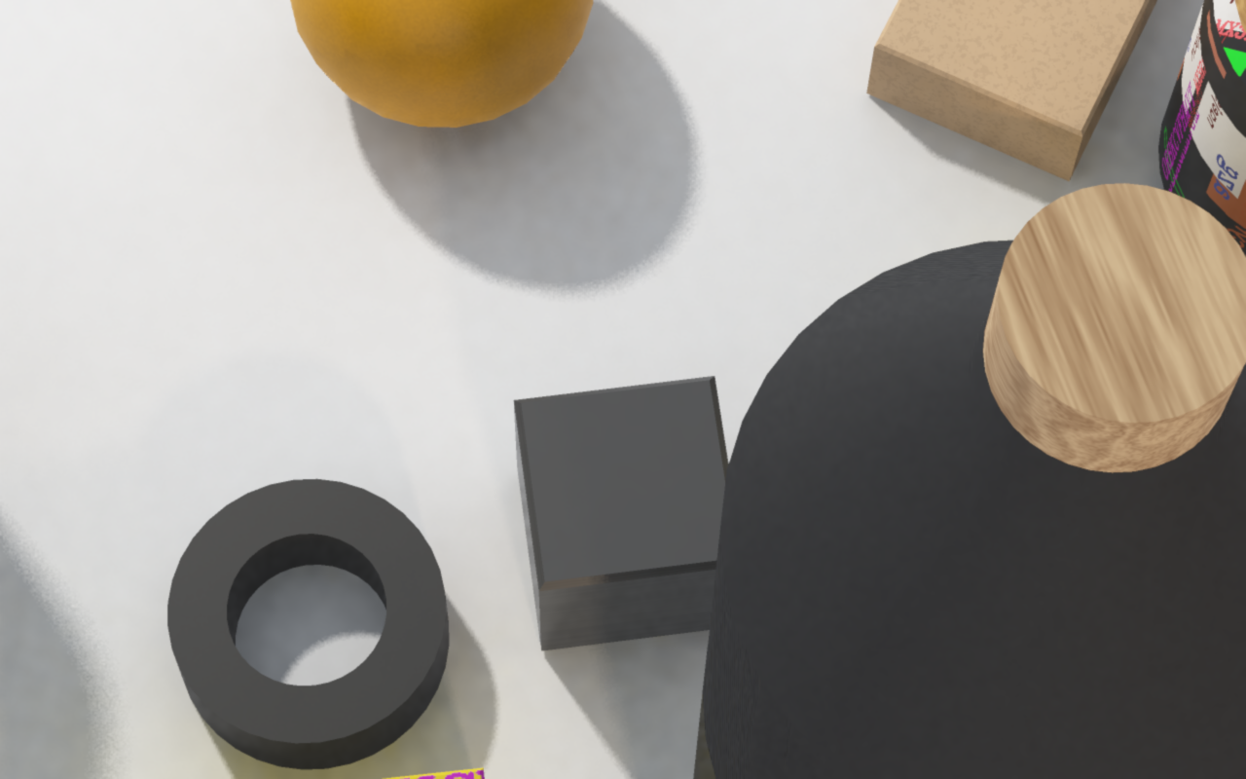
Q1. What depth would a depth sensor at the camera report for the block located at 622,509 in mm? No need to be exact.
A1. 672

Q2. How far is the surface at 870,402 from me, looking through this camera in mm? No need to be exact.
A2. 439

Q3. How far is the surface at 435,82 from me, looking through this camera in mm? No need to be exact.
A3. 708

Q4. Calculate the distance from the block located at 622,509 to the surface at 435,82. Report lengths in mm. No need to be exact.
A4. 101

Q5. What depth does the camera see the surface at 643,394 at in mm? No need to be exact.
A5. 682

Q6. i need the depth for the surface at 497,711
Report lengths in mm. No need to be exact.
A6. 699

Q7. How far is the surface at 58,407 from where the picture was taken in mm? No need to be exact.
A7. 723

Q8. Please report the distance between the lens and the surface at 1215,69. Report lengths in mm. No need to be exact.
A8. 681

